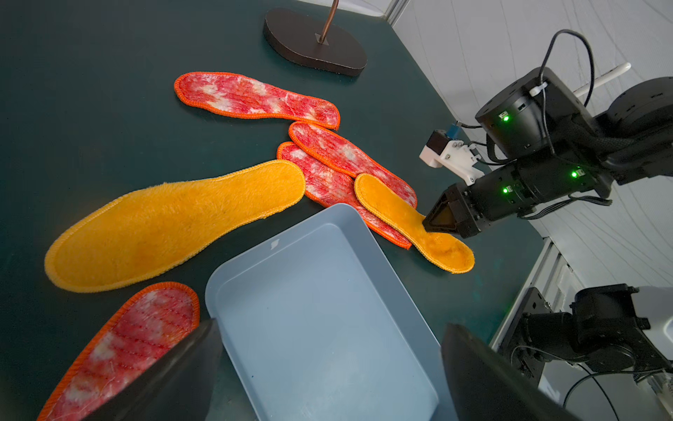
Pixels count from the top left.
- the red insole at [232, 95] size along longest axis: 24 cm
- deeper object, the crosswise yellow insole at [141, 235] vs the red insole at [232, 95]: the red insole
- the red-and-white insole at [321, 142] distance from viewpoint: 35 cm
